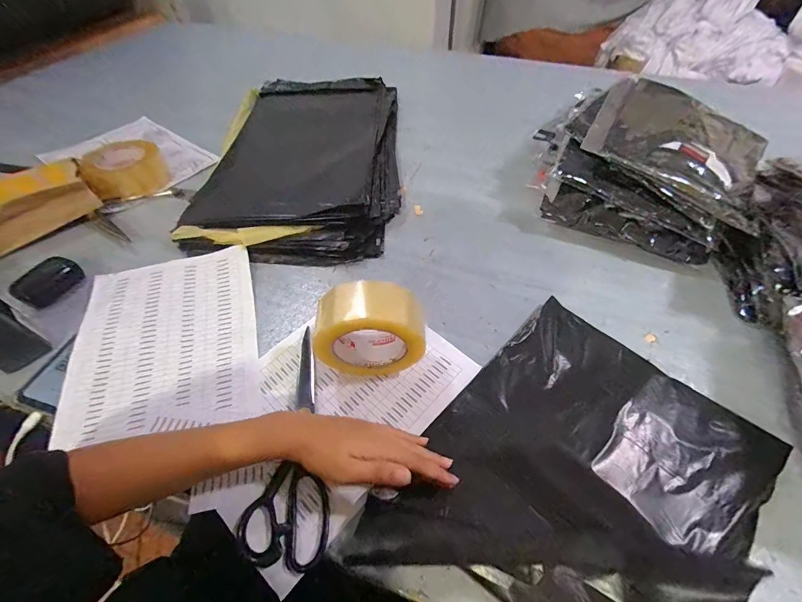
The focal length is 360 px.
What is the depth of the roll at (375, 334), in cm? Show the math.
Edge pixels: (312, 331), (425, 331)
Physical size ≈ 12.4 cm
Size in the image = 425 - 312 = 113 px
Distance from the camera = focal length * physical size / size in the image = 360 * 12.4 / 113 = 39.5 cm
